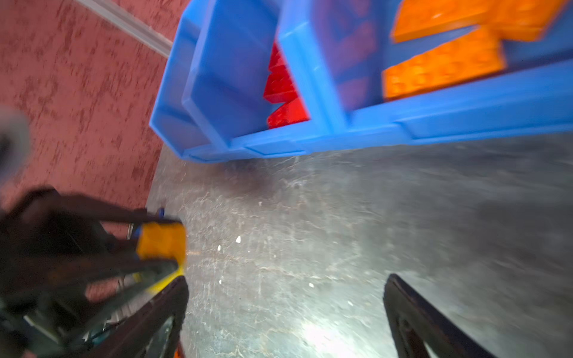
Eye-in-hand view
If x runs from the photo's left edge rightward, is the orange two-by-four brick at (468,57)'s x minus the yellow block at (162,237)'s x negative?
no
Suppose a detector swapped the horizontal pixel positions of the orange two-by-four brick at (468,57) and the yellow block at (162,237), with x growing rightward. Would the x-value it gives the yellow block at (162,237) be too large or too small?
too large
